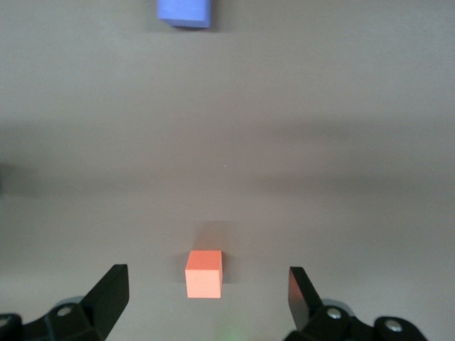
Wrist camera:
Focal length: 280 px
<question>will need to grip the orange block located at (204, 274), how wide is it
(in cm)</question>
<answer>Around 6.6 cm, I'd say.</answer>
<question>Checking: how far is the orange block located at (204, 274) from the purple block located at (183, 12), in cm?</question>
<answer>Looks like 41.3 cm.</answer>
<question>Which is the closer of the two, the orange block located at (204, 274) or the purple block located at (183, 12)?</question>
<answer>That's the purple block.</answer>
